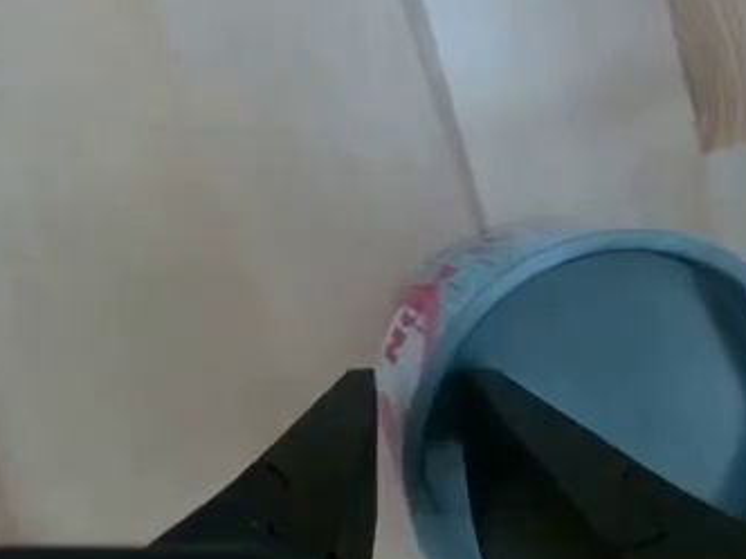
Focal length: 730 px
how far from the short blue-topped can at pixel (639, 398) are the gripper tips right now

Around 0.036 m.

